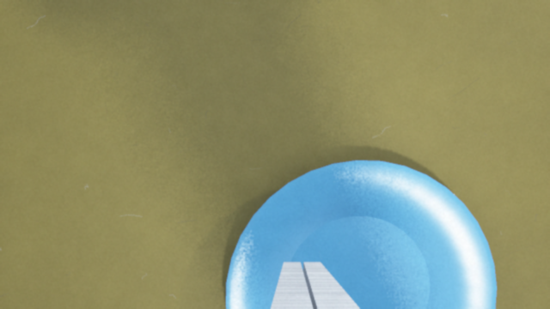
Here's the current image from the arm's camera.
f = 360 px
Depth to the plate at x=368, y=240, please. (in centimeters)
About 23.0 centimeters.

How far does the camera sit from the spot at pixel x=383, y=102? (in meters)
0.230 meters.

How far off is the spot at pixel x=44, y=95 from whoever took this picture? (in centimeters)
Depth: 22.3 centimeters.

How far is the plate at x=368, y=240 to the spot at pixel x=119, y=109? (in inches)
Looks like 6.9 inches.

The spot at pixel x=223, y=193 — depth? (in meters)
Somewhere near 0.230 meters.

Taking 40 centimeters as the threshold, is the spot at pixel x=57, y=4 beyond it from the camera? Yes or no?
No.

